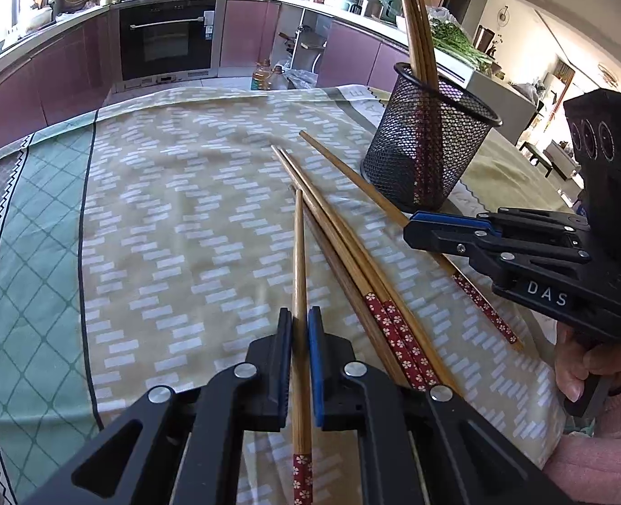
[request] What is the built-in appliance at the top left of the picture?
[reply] An oven
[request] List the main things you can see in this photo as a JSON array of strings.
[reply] ["chopsticks", "black mesh cup", "patterned tablecloth", "black gripper jaws", "second gripper held by a hand", "oven", "purple cabinets", "green leaves"]
[request] Range to the tablecloth located at (160, 224)? In metres, please.
[reply] 0.15 m
[request] Distance from camera to the oven located at (169, 38): does it exceed 0.85 m? Return a boolean.
[reply] true
[request] What's the depth of the surface at (319, 240) in this frame? In metres, please.
[reply] 0.17 m
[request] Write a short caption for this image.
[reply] Gripper closing on a chopstick in a kitchen
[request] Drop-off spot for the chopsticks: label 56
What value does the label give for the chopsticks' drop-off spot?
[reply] 56
